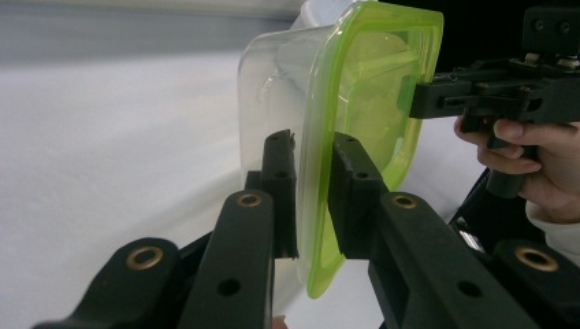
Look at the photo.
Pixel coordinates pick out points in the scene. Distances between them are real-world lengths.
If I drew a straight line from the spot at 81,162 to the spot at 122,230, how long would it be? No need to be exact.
It comes to 2 inches.

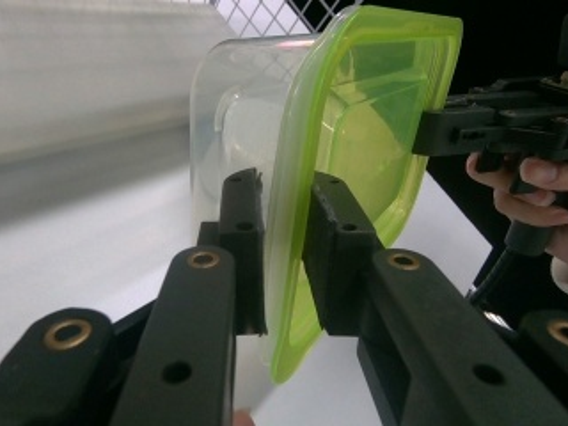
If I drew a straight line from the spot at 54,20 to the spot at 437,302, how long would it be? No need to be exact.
It comes to 15 inches.

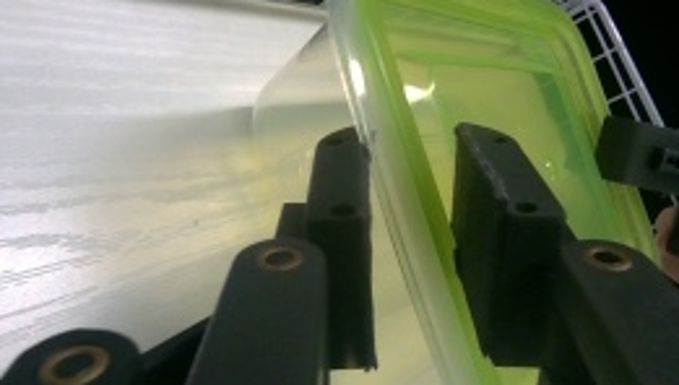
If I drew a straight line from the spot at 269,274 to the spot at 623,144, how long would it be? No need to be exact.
It comes to 6 inches.

